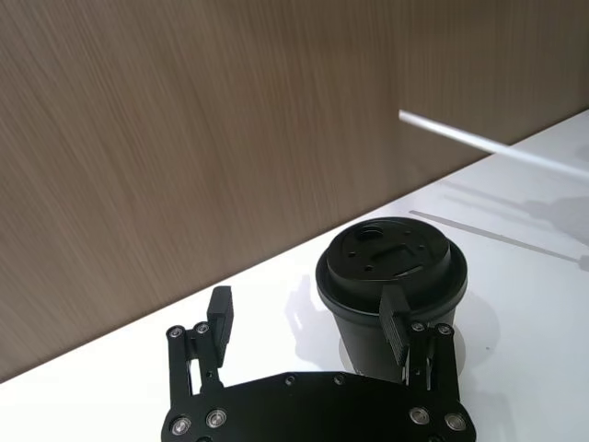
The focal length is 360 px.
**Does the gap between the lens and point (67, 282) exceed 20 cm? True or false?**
true

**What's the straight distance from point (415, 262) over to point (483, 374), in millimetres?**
Straight line: 114 mm.

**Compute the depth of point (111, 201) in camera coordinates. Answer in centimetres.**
32.8 cm from the camera.

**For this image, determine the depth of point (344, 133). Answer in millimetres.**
Looks like 413 mm.

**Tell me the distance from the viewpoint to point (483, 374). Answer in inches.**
The depth is 9.7 in.

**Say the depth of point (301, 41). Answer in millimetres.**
Estimated at 351 mm.

